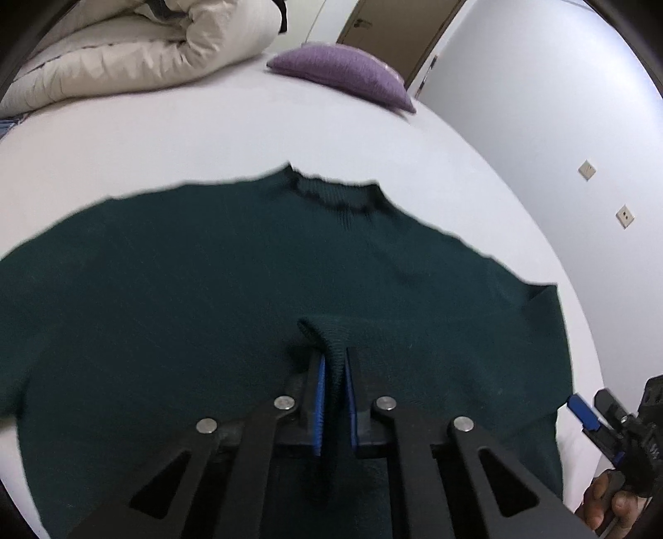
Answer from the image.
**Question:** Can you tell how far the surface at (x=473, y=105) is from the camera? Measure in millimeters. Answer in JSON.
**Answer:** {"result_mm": 1376}

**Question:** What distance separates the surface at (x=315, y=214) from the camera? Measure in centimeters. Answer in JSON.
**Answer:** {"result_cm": 22.1}

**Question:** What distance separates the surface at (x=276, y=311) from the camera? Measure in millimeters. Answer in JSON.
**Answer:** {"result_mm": 159}

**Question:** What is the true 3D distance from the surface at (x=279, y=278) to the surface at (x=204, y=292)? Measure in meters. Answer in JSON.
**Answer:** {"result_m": 0.053}

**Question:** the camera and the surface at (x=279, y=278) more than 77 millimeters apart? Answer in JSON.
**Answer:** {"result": true}

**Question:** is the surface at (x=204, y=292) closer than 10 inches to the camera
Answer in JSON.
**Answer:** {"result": true}

